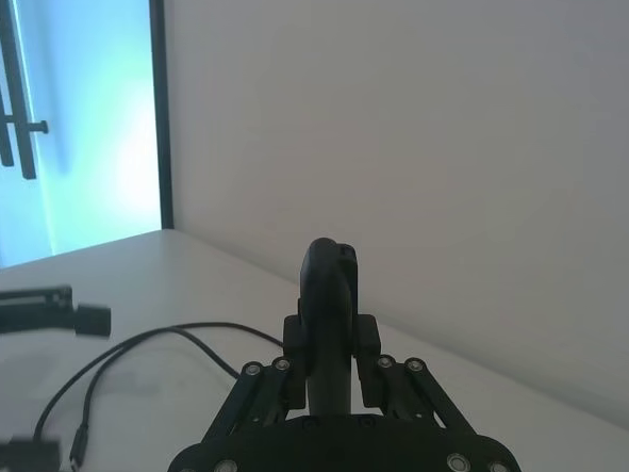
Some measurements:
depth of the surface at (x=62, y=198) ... 1.131 m
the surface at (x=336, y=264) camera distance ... 0.152 m
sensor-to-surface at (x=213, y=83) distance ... 0.659 m
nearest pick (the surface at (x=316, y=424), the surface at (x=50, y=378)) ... the surface at (x=316, y=424)
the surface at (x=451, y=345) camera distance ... 0.522 m
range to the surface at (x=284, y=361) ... 0.149 m
